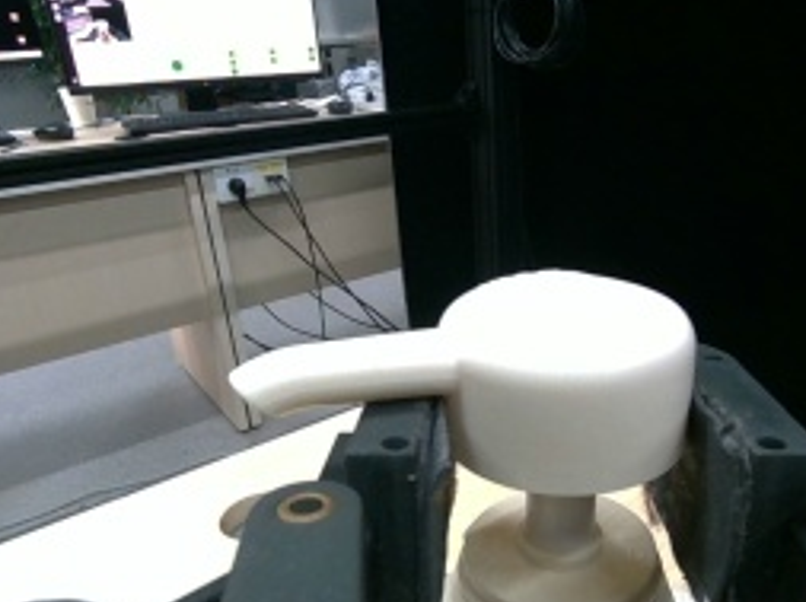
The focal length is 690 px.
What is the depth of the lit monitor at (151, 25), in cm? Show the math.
Real size ≈ 57.6 cm
Endpoints: (62, 25), (313, 25)
Size in pixels = 313 - 62 = 251 px
Depth = focal length · real size / size in pixels = 690 · 57.6 / 251 = 158.3 cm
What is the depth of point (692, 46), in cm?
108.8
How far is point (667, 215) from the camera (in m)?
1.225
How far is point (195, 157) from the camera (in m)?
1.053
